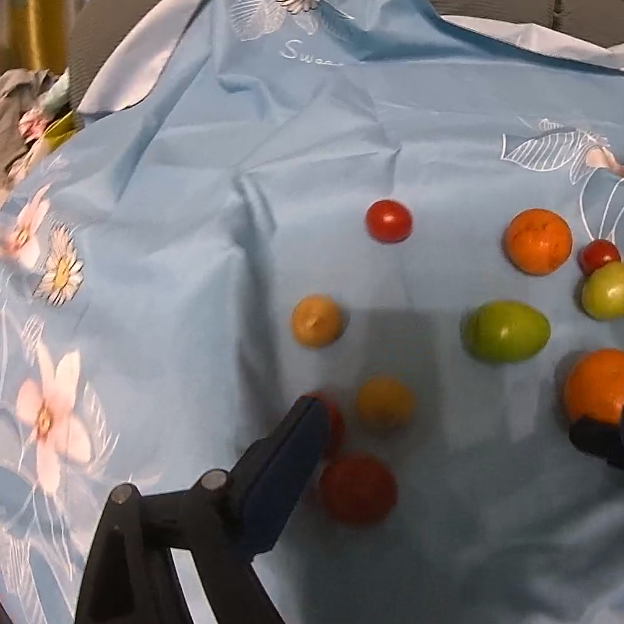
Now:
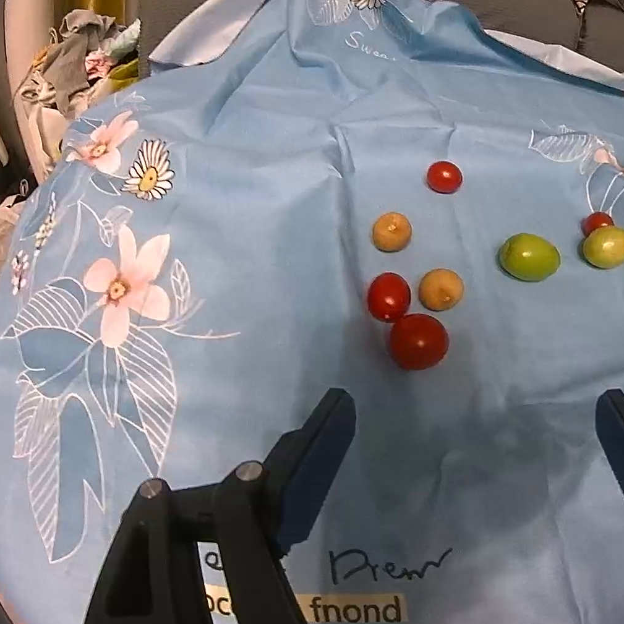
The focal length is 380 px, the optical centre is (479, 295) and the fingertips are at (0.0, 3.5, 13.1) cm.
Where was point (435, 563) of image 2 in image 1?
out of view
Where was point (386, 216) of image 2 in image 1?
[304, 302]
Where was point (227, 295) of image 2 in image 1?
[140, 429]
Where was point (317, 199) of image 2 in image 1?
[219, 288]
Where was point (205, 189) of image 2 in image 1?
[109, 283]
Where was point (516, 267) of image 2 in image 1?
[490, 349]
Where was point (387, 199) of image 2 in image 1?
[315, 266]
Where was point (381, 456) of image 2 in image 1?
out of view
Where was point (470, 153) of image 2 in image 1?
[424, 177]
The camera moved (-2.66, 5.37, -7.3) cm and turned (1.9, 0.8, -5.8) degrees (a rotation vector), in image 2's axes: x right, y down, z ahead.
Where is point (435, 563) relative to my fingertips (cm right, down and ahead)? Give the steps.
In image 1: out of view, so can't triangulate
Estimated depth ≈ 12.5 cm
Right of the camera ≈ -1.8 cm
Down from the camera ≈ 10.9 cm
From the fingertips = (right, down, depth) - fingertips = (-1.8, 10.9, 12.5) - (0.0, 3.5, 13.1) = (-1.8, 7.4, -0.6) cm
Would closing now pinch that exact spot? no
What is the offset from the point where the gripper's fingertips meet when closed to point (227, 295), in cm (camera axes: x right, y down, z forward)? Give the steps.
In image 1: (140, 429)
Lens distortion: too large to triangulate
Estimated depth ≈ 19.1 cm
Right of the camera ≈ -15.1 cm
Down from the camera ≈ 0.0 cm
From the fingertips = (right, down, depth) - fingertips = (-15.1, 0.0, 19.1) - (0.0, 3.5, 13.1) = (-15.1, -3.5, 6.0) cm
Would closing now pinch that exact spot? no
